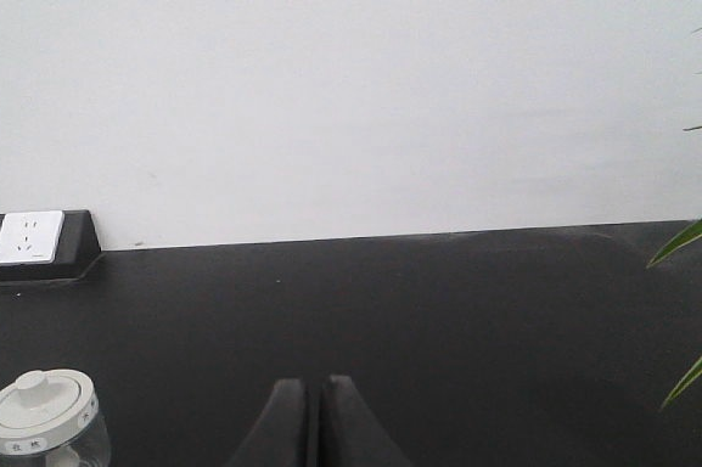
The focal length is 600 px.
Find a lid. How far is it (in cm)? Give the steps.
Pixel: (46, 408)
Endpoints: (26, 372), (52, 448)
Size in the image = √((52 - 26)² + (448 - 372)²) = 80 px
Actual size ≈ 6.3 cm
Depth = focal length · actual size / size in the image = 600 · 6.3 / 80 = 47.2 cm
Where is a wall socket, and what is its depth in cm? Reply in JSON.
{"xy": [27, 240], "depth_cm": 85.1}
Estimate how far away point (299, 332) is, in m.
0.673
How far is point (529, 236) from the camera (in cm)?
86.2
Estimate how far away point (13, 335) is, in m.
0.712
